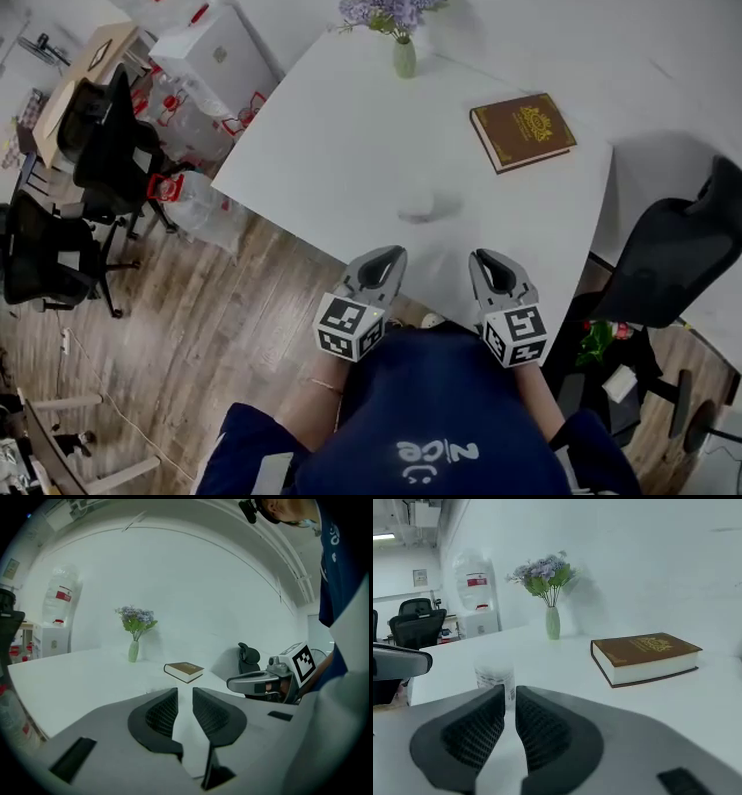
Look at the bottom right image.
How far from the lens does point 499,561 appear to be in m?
0.965

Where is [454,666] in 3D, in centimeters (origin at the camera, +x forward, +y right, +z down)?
(38.5, -29.7, 7.2)

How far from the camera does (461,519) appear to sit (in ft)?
4.360

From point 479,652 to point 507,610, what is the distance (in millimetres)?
654

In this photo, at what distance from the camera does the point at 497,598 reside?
3.727 ft

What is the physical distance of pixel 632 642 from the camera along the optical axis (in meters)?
0.407

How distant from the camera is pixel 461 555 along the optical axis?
0.901 meters

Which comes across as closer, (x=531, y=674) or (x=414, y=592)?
(x=531, y=674)

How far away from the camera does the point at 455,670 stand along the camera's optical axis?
0.365 m

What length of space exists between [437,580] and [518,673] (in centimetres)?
520.6

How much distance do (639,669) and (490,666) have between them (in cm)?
28.1

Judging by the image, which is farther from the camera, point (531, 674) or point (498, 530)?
point (498, 530)

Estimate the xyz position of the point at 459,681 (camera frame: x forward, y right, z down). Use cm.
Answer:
(31.7, -22.7, 9.5)

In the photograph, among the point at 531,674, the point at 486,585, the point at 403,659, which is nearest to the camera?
the point at 403,659

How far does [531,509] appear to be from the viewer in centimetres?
60.4

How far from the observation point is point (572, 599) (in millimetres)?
648

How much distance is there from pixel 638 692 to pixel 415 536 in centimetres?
556.8

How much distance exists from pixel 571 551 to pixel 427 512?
134.06 inches

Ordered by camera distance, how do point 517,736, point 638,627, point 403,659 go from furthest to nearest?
point 638,627
point 517,736
point 403,659

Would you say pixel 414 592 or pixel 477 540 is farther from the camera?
pixel 414 592

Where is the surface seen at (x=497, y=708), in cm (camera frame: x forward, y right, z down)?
(10.0, -3.9, 4.5)

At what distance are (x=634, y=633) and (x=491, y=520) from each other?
130.1 cm

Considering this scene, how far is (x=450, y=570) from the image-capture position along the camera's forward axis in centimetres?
237.3
